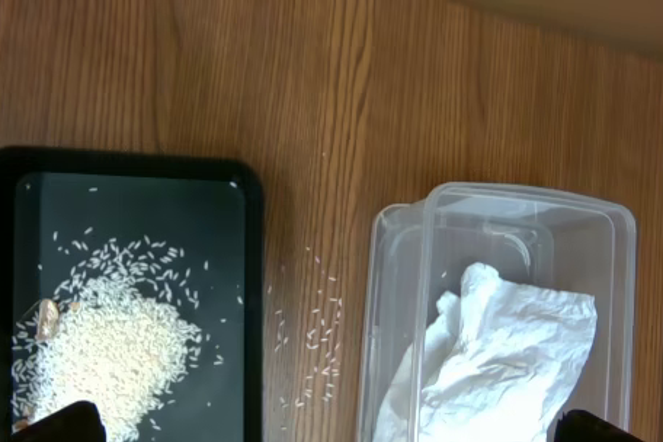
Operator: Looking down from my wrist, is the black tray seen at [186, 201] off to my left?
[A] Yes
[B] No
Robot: [A] Yes
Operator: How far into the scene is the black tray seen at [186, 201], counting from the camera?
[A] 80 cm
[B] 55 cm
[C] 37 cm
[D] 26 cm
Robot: [C] 37 cm
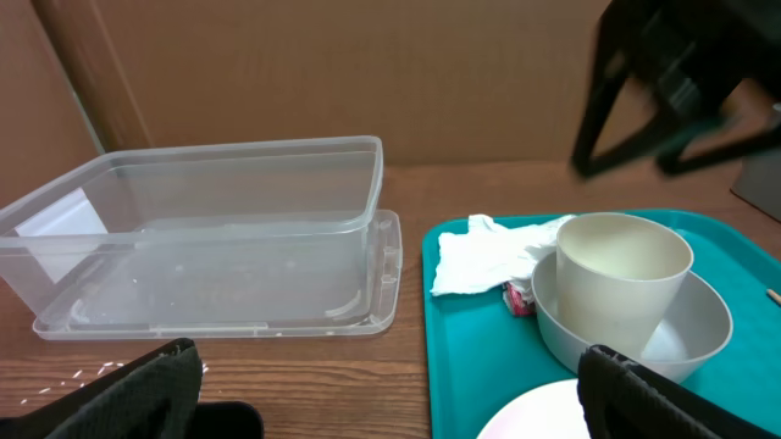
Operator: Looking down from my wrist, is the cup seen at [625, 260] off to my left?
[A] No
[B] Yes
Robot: [A] No
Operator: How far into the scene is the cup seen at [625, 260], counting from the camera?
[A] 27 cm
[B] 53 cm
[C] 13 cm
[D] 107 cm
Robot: [A] 27 cm
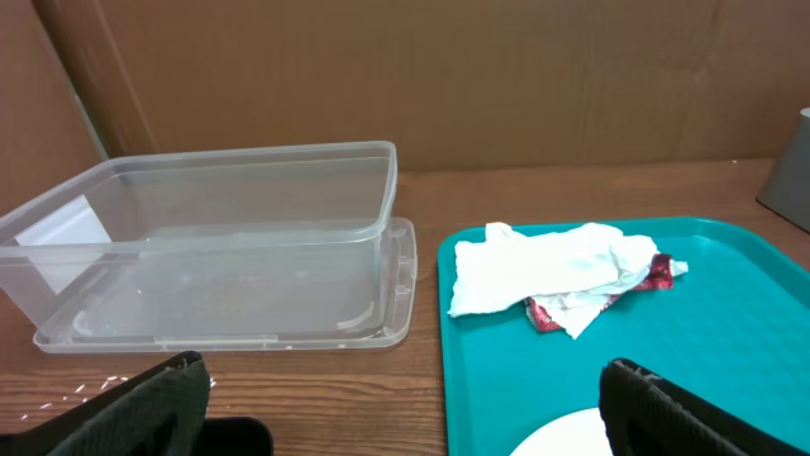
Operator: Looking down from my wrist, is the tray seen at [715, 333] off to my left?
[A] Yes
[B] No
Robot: [B] No
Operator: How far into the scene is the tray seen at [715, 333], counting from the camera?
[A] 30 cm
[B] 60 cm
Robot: [A] 30 cm
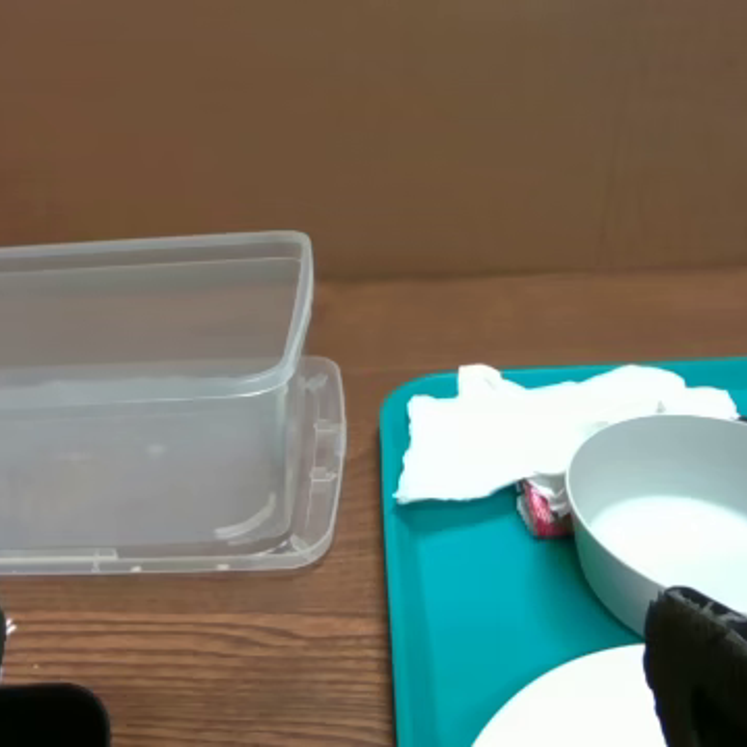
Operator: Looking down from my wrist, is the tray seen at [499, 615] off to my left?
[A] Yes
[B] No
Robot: [B] No
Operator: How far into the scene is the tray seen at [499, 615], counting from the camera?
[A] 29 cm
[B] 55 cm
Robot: [A] 29 cm
